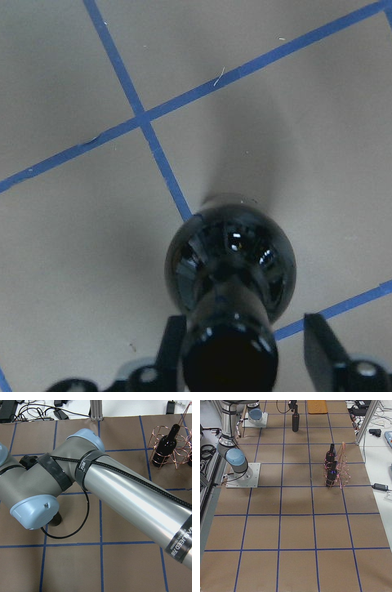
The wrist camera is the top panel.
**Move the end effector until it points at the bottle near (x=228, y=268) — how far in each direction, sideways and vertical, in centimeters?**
Left 0.7 centimetres, up 2.5 centimetres.

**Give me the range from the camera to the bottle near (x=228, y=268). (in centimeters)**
About 16.9 centimetres.

